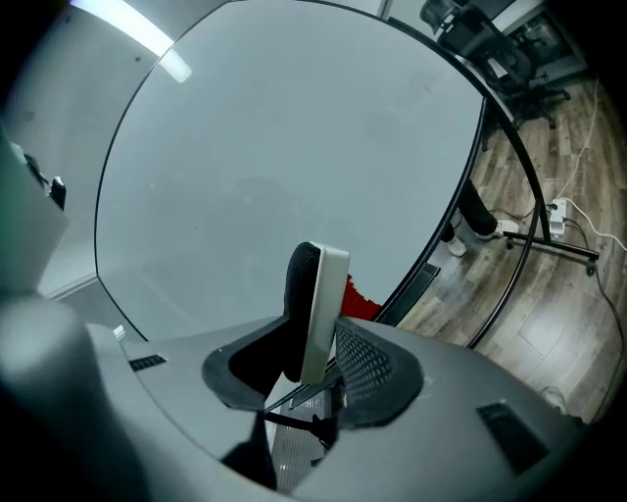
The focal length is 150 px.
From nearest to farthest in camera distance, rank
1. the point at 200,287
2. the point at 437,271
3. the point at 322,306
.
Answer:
1. the point at 322,306
2. the point at 437,271
3. the point at 200,287

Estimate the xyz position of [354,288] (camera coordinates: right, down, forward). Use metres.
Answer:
(0.062, 0.061, 0.214)

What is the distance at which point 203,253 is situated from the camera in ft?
0.659

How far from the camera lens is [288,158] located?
0.177 metres

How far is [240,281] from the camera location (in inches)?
8.30

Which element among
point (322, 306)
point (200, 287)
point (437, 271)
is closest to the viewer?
point (322, 306)

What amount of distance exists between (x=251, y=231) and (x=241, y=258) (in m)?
0.042

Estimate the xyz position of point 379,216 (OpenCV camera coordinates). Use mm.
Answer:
(92, -44, 192)

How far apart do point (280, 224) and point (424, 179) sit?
0.730 feet

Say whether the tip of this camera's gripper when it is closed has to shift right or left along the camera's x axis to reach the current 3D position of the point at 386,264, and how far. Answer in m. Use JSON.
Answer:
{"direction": "right", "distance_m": 0.117}

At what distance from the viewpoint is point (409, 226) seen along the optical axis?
194mm

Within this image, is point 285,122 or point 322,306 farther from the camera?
point 285,122

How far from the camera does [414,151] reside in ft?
0.563

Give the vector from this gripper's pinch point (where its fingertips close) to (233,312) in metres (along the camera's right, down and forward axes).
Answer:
(-0.127, 0.055, 0.116)

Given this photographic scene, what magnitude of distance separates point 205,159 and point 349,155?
209mm

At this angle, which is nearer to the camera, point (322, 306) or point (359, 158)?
point (322, 306)

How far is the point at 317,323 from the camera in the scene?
9.6cm

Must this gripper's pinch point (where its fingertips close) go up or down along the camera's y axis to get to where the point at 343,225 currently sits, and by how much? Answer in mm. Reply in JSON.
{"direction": "up", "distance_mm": 84}

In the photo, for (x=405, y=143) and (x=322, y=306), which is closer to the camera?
(x=322, y=306)

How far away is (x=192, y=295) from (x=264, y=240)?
6.96 inches

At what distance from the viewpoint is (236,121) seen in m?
0.162

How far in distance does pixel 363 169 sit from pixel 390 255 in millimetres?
128

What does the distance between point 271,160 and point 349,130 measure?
11.3cm

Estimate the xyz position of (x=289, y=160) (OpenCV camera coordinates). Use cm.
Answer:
(-3.1, -11.6, 17.7)

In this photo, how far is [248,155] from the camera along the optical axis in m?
0.174

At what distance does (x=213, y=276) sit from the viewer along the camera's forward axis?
209 mm

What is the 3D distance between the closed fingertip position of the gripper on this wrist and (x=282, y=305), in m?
0.125
